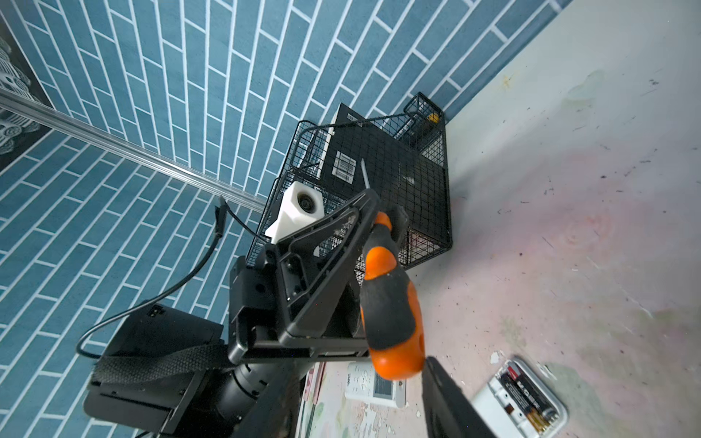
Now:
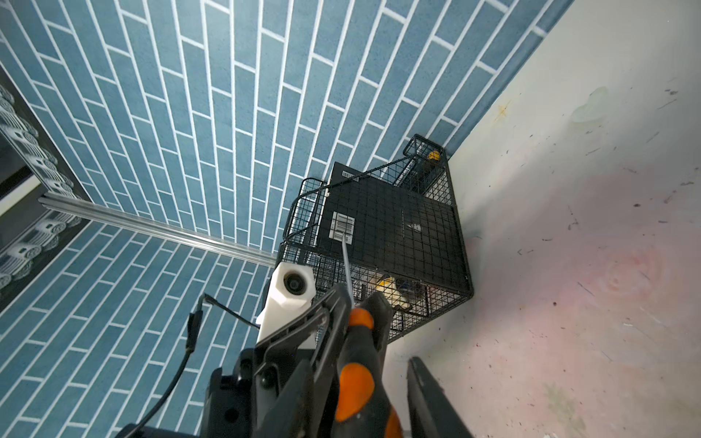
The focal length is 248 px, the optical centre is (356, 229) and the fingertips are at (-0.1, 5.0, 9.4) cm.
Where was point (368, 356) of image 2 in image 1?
[390, 244]
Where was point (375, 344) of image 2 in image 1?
[393, 240]
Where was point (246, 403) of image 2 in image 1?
[270, 282]
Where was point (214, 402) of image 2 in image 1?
[245, 277]
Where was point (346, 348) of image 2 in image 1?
[372, 237]
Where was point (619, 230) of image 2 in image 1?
[585, 196]
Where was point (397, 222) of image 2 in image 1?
[393, 173]
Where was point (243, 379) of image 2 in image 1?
[269, 264]
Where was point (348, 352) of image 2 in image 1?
[373, 240]
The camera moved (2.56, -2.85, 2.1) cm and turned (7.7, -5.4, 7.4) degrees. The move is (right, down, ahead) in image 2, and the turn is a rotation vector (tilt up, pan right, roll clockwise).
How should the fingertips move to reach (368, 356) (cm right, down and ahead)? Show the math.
Match in image 1: (390, 244)
Lens distortion: small, but non-square pixels can throw off triangulation
Depth ≈ 10.6 cm
Right of the camera ≈ 0.5 cm
Down from the camera ≈ 5.1 cm
From the fingertips = (right, down, depth) - fingertips = (0.5, 5.1, 10.6) - (-0.1, 5.0, 9.4) = (0.6, 0.1, 1.2) cm
Would closing now pinch that exact spot? maybe
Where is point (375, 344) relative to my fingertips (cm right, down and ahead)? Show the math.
Match in image 1: (393, 240)
Lens distortion: small, but non-square pixels can throw off triangulation
Depth ≈ 11.9 cm
Right of the camera ≈ 0.9 cm
Down from the camera ≈ 5.2 cm
From the fingertips = (right, down, depth) - fingertips = (0.9, 5.2, 11.9) - (-0.1, 5.0, 9.4) = (1.0, 0.2, 2.5) cm
Would closing now pinch that exact spot? no
